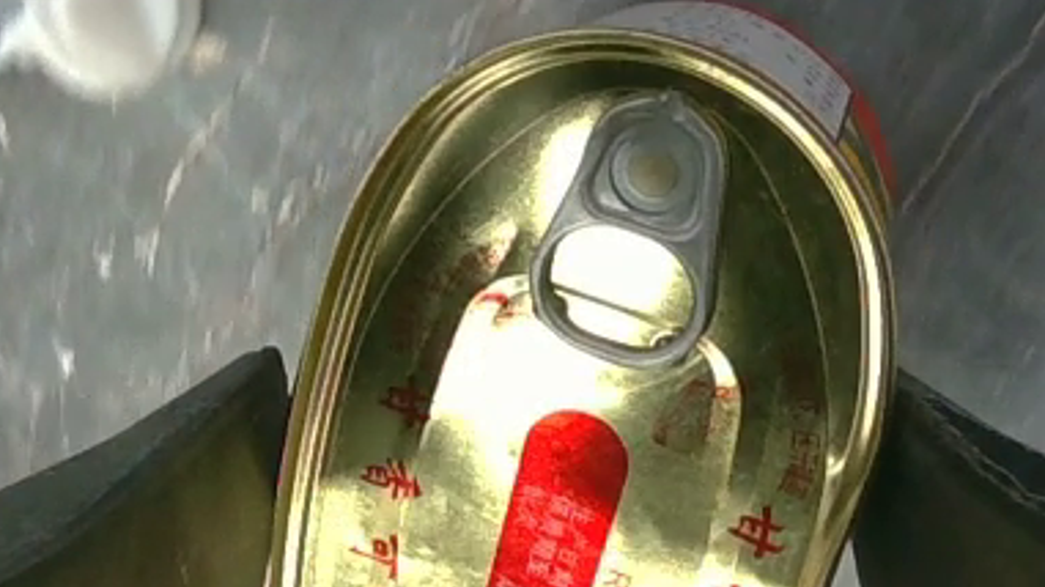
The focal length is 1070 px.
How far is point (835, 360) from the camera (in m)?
0.122
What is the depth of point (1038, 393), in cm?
15.4
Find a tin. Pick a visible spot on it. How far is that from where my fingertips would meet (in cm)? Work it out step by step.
Where the fingertips would meet: at (559, 390), depth ≈ 14.9 cm
Tin: at (593, 374), depth ≈ 12.9 cm
Forward = object depth − fingertip depth = 12.9 − 14.9 = -2.0 cm
Right of the fingertips ≈ 0.4 cm
Down from the fingertips ≈ -0.4 cm
Total distance = √(forward² + right² + down²) = √((-2.0)² + 0.4² + (-0.4)²) = 2.1 cm
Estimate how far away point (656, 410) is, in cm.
12.7
